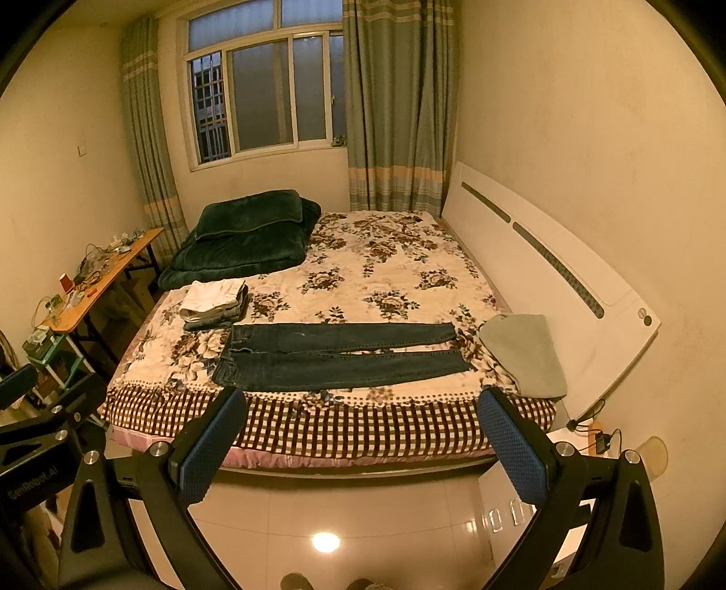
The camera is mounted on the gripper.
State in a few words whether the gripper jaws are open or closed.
Open
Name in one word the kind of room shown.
Bedroom
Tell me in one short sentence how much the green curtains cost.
I can't tell the price of the curtains from a photo.
Please report the distance between the lens and the hems at pixel (x=456, y=361). Round it. Say it as you would aloud.
forty inches
The surface at (x=493, y=282) vs the surface at (x=448, y=223): is the first one nearer the camera? Write 1 for yes and 0 for no.
1
